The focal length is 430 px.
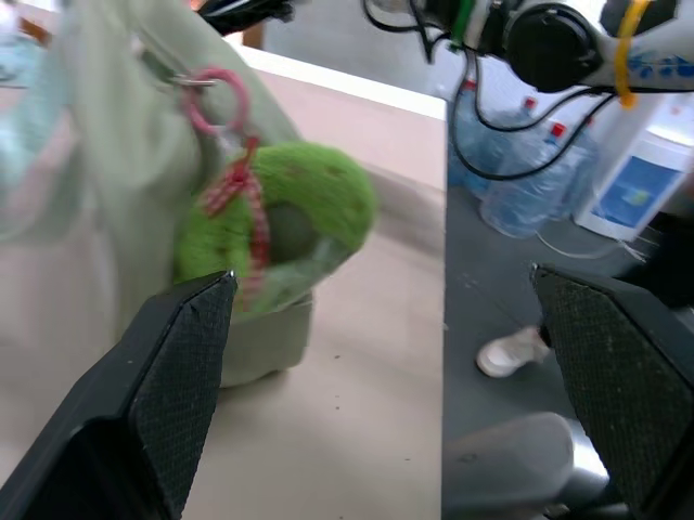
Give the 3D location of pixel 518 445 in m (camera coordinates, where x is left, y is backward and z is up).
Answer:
(-0.160, -0.395, -0.173)

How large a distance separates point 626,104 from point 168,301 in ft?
1.218

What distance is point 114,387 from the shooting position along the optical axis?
0.193ft

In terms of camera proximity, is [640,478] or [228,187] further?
[228,187]

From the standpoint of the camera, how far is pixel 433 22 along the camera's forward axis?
0.348 m

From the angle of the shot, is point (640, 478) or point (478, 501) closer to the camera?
point (640, 478)

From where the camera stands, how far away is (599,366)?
0.251ft

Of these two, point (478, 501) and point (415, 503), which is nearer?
point (415, 503)

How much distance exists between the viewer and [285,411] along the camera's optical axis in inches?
9.43

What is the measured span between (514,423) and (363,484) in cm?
26.1

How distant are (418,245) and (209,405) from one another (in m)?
0.311

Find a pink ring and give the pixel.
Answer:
[211,100]

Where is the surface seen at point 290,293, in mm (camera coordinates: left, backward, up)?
(19, -144, -11)

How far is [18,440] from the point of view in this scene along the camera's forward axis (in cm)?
19.4

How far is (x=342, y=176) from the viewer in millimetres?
133

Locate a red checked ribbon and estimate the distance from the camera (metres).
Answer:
(259, 241), 0.135 metres

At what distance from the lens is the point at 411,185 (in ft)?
1.476

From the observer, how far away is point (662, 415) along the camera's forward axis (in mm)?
62

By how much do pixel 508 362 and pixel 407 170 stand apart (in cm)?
87.1
